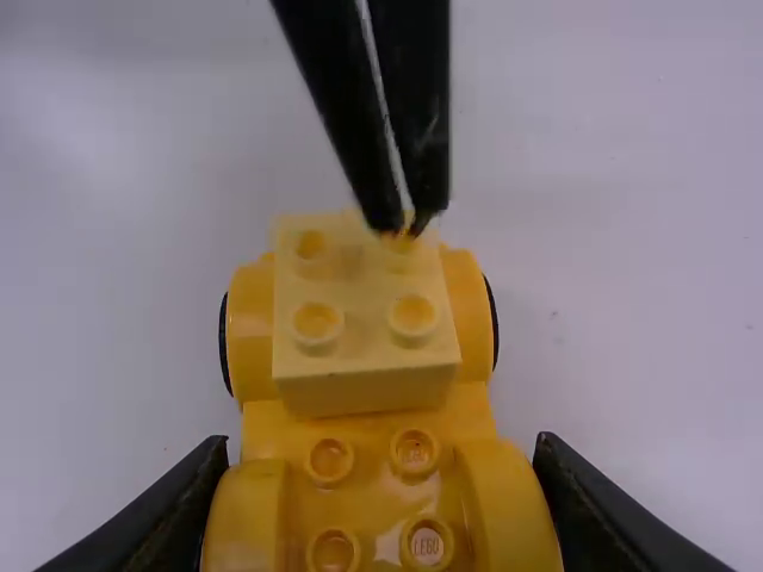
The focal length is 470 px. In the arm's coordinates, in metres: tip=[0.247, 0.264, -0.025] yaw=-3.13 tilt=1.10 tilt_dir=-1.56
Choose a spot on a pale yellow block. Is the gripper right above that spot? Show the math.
Pale yellow block: pixel (364, 349)
Spot straight below the gripper: (386, 462)
Offset right in the image ≈ -0.004 m
Offset up in the image ≈ 0.012 m
Image right, in the arm's axes = (cos(yaw), sin(yaw)) = (cos(-3.13), sin(-3.13)) = (-1.000, -0.012)
Image up, in the arm's axes = (-sin(yaw), cos(yaw)) = (0.012, -1.000)
Move = offset right × image right + offset up × image up = -0.004 × (-1.000, -0.012) + 0.012 × (0.012, -1.000) = (0.004, -0.012) m
New position = tip + move = (0.247, 0.264) + (0.004, -0.012) = (0.251, 0.252) m
Distance to move = √(0.004² + (-0.012)²) = 0.013 m
Lined up (within 0.02 m)? 0.013 < 0.02, so yes
